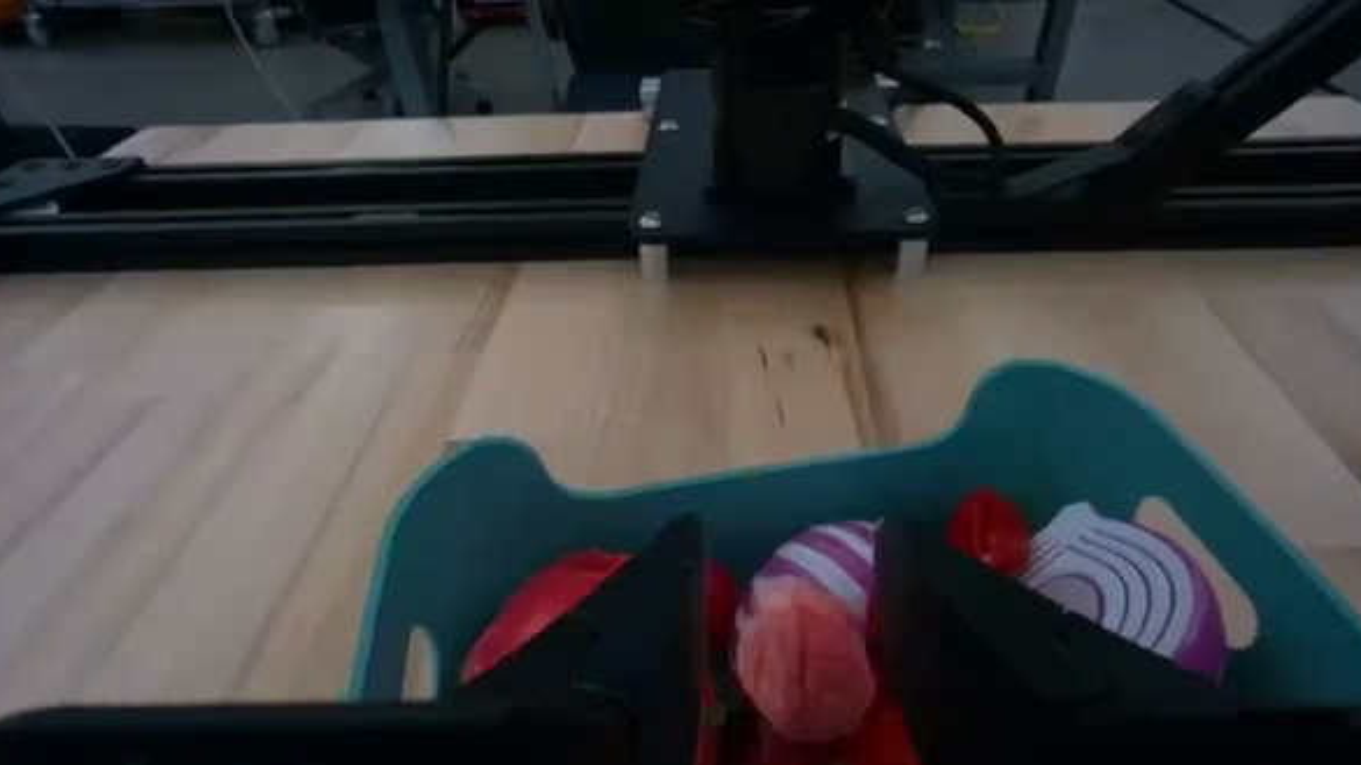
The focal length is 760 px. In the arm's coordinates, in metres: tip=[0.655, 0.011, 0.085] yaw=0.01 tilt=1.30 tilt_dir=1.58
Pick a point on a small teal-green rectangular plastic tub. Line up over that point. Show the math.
Small teal-green rectangular plastic tub: at (1059, 440)
Where the gripper would land: (784, 691)
Offset right in the image ≈ 0.064 m
Offset up in the image ≈ 0.053 m
Image right, in the arm's axes = (cos(yaw), sin(yaw)) = (cos(0.01), sin(0.01)) = (1.000, 0.010)
Image up, in the arm's axes = (-sin(yaw), cos(yaw)) = (-0.010, 1.000)
Move = offset right × image right + offset up × image up = 0.064 × (1.000, 0.010) + 0.053 × (-0.010, 1.000) = (0.063, 0.054) m
Goal = tip + move = (0.655, 0.011) + (0.063, 0.054) = (0.718, 0.065) m
Length of the move = √(0.063² + 0.054²) = 0.083 m
Already lined up (within 0.02 m)? 0.083 ≥ 0.02, so no
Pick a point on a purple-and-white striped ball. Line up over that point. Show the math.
Purple-and-white striped ball: at (822, 556)
Where the gripper would land: (784, 691)
Offset right in the image ≈ 0.009 m
Offset up in the image ≈ 0.028 m
Image right, in the arm's axes = (cos(yaw), sin(yaw)) = (cos(0.01), sin(0.01)) = (1.000, 0.010)
Image up, in the arm's axes = (-sin(yaw), cos(yaw)) = (-0.010, 1.000)
Move = offset right × image right + offset up × image up = 0.009 × (1.000, 0.010) + 0.028 × (-0.010, 1.000) = (0.009, 0.028) m
Goal = tip + move = (0.655, 0.011) + (0.009, 0.028) = (0.664, 0.039) m
Length of the move = √(0.009² + 0.028²) = 0.029 m
Already lined up (within 0.02 m)? 0.029 ≥ 0.02, so no
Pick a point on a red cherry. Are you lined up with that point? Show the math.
Red cherry: at (987, 524)
Where the gripper would land: (784, 691)
Offset right in the image ≈ 0.045 m
Offset up in the image ≈ 0.040 m
Image right, in the arm's axes = (cos(yaw), sin(yaw)) = (cos(0.01), sin(0.01)) = (1.000, 0.010)
Image up, in the arm's axes = (-sin(yaw), cos(yaw)) = (-0.010, 1.000)
Move = offset right × image right + offset up × image up = 0.045 × (1.000, 0.010) + 0.040 × (-0.010, 1.000) = (0.045, 0.040) m
Goal = tip + move = (0.655, 0.011) + (0.045, 0.040) = (0.700, 0.051) m
Length of the move = √(0.045² + 0.040²) = 0.060 m
Lined up (within 0.02 m)? 0.060 ≥ 0.02, so no
